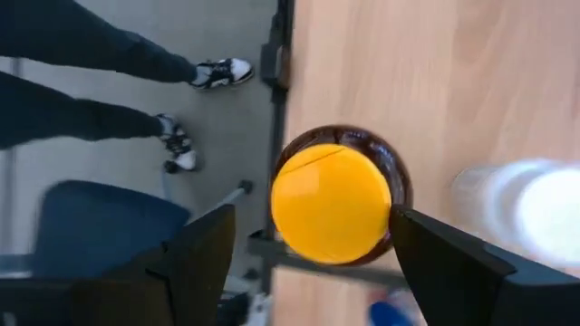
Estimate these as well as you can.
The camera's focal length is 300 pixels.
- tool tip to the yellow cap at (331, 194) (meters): 0.01
